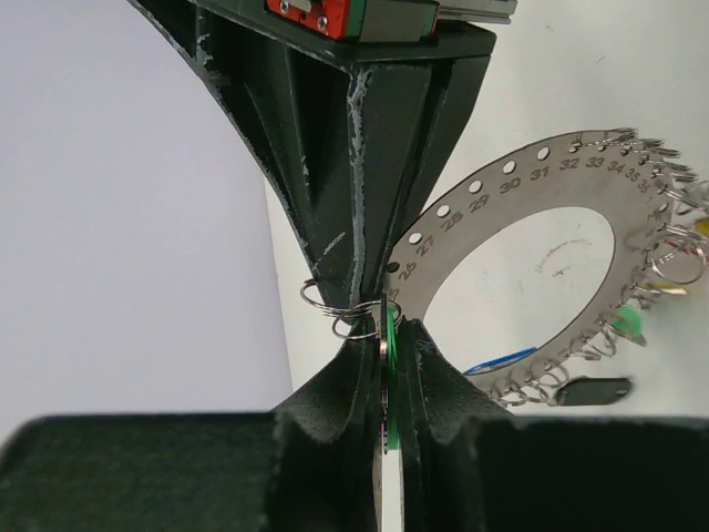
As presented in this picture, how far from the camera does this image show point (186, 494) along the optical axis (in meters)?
0.030

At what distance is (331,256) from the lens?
14.5cm

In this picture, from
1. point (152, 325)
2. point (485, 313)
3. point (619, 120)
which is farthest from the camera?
point (152, 325)

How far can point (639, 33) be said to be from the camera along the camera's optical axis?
27.3 cm

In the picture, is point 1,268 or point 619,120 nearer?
point 619,120

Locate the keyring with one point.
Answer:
(582,178)

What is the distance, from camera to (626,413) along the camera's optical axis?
295 millimetres

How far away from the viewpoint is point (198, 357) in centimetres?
61.8

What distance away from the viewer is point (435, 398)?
0.082 metres

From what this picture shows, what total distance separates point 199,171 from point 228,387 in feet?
0.945

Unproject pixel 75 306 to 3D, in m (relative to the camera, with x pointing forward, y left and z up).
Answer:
(0.566, 0.309, -0.046)

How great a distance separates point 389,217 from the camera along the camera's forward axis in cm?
13.2

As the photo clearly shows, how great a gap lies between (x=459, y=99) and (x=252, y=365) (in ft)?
1.893

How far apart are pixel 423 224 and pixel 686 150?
0.204m

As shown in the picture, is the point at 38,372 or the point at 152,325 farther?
the point at 152,325

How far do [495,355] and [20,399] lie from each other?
0.484m

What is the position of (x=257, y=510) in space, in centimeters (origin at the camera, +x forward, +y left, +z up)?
(2.9, 0.6, -1.5)

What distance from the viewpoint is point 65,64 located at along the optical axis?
61.5 cm
